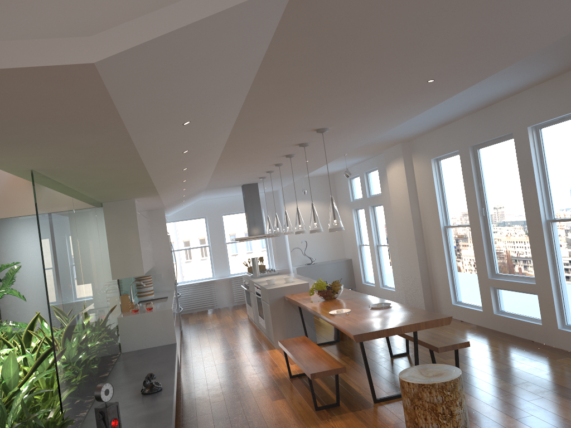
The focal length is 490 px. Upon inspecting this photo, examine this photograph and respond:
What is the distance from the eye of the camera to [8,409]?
3669 millimetres

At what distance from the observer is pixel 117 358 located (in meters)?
5.86

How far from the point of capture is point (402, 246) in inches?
323

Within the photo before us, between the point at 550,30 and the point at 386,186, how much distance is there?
6.13 m

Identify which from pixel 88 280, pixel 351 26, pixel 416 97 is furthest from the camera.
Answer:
pixel 88 280

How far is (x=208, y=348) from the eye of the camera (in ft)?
24.4

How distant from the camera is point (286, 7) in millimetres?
2011

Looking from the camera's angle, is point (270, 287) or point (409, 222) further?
point (409, 222)

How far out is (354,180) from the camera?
34.8 feet

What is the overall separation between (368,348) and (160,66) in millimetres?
5018

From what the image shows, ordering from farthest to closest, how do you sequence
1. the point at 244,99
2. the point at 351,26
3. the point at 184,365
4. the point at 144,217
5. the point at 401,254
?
the point at 401,254 → the point at 144,217 → the point at 184,365 → the point at 244,99 → the point at 351,26

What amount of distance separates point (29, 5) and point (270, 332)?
5.91 m

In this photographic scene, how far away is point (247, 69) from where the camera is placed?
2.64 m

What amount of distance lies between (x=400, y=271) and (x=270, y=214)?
3.96 metres

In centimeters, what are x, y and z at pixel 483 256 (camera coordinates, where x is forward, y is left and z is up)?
(624, -250, -53)

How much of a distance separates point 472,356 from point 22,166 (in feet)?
15.2

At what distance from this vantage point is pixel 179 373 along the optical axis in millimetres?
6228

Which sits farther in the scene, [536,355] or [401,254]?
[401,254]

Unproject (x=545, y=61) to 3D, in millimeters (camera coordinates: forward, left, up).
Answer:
(4102, -2158, 1265)

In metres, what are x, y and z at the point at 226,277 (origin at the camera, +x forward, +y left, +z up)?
(11.53, 1.38, -1.48)

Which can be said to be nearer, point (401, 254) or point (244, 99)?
point (244, 99)

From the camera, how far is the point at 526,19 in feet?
8.30

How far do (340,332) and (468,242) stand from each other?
2118mm
